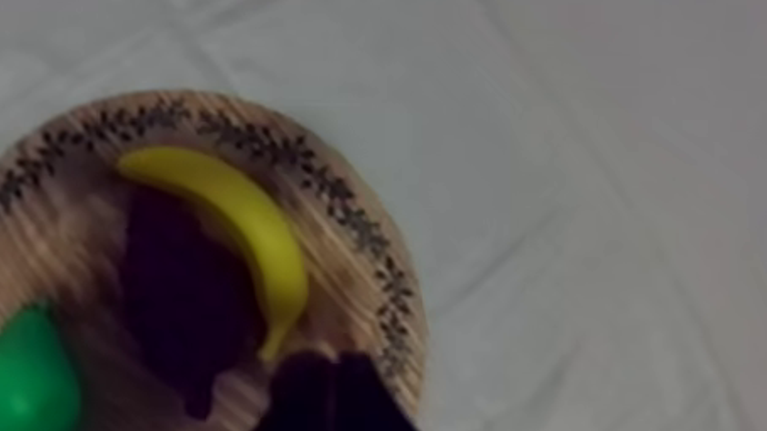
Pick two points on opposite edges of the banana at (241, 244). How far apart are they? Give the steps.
Real size ≈ 12.6 cm
Edge pixels: (168, 146), (298, 319)
Size in pixels = √((298 − 168)² + (319 − 146)²) = 216 px
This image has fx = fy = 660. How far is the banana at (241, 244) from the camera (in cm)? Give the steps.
Depth = focal length × real size ÷ size in pixels = 660 × 12.6 ÷ 216 = 38.5 cm
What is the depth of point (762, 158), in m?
0.46
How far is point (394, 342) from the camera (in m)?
0.40
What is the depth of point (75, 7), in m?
0.39
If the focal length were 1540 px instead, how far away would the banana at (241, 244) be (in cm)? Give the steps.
Depth = focal length × real size ÷ size in pixels = 1540 × 12.6 ÷ 216 = 89.8 cm
